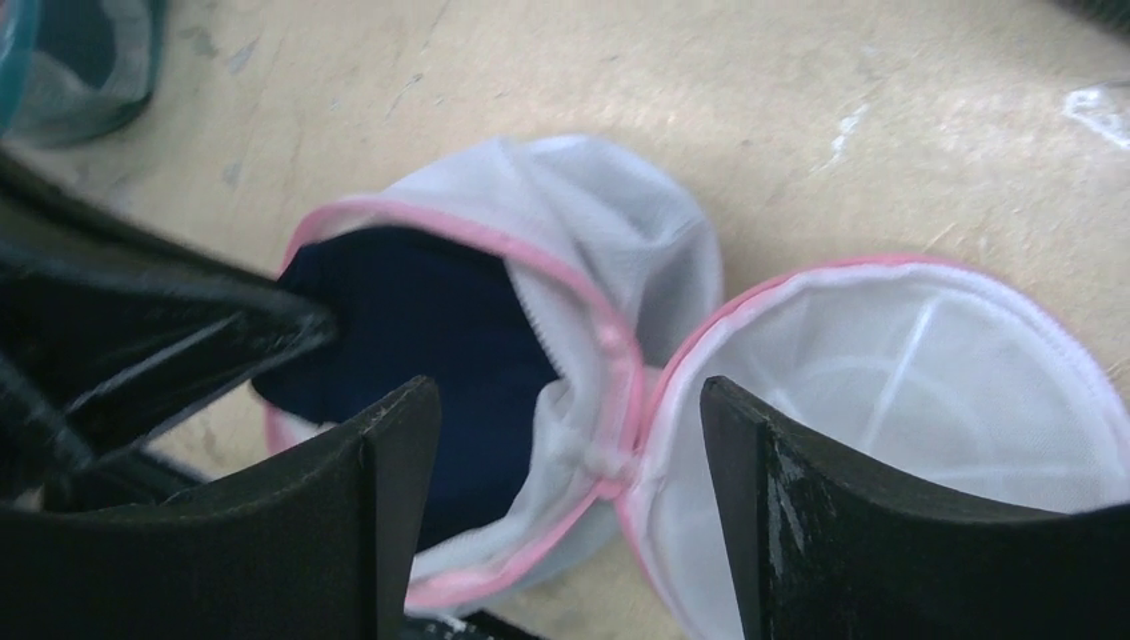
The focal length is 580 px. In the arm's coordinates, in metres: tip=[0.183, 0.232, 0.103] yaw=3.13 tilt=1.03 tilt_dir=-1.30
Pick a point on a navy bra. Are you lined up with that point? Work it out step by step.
Navy bra: pixel (427, 320)
Spot straight below the gripper: (613, 385)
Error right in the picture ≈ -0.072 m
Error up in the picture ≈ 0.022 m
Picture right, in the arm's axes = (cos(yaw), sin(yaw)) = (cos(3.13), sin(3.13)) = (-1.000, 0.012)
Picture up, in the arm's axes = (-sin(yaw), cos(yaw)) = (-0.012, -1.000)
Move = error right × picture right + error up × picture up = -0.072 × (-1.000, 0.012) + 0.022 × (-0.012, -1.000) = (0.072, -0.023) m
New position = tip + move = (0.183, 0.232) + (0.072, -0.023) = (0.255, 0.209) m
Distance to move = √(0.072² + (-0.023)²) = 0.076 m
Lined up (within 0.02 m)? 0.076 ≥ 0.02, so no
